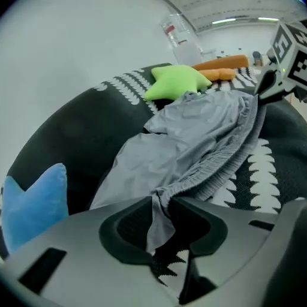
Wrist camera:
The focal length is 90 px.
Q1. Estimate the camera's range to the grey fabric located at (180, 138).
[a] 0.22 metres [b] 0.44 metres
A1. a

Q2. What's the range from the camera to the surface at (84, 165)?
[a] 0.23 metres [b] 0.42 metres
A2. a

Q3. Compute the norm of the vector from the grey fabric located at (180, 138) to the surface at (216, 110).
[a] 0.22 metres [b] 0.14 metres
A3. b

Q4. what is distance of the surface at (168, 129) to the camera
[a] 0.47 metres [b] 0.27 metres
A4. b

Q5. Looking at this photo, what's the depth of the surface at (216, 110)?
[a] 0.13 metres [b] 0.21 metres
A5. b

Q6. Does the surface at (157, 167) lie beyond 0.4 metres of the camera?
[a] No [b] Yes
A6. a

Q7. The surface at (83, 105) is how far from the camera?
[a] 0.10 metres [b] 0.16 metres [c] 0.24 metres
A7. c

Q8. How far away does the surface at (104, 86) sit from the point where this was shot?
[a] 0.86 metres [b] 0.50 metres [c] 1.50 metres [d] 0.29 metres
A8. d

